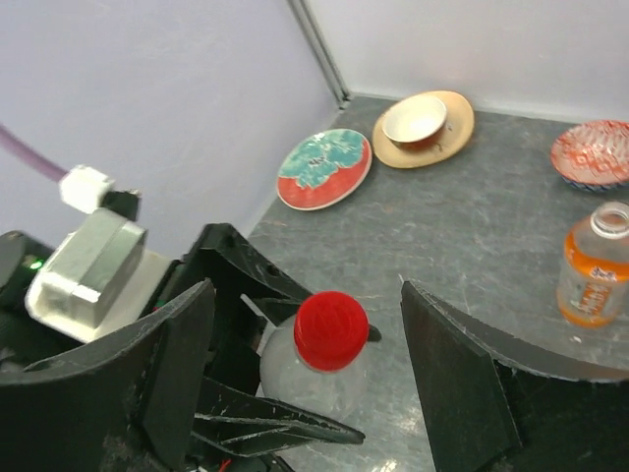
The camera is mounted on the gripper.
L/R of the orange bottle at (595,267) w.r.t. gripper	right
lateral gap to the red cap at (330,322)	right 0.010 meters
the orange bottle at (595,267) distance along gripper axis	0.131 meters
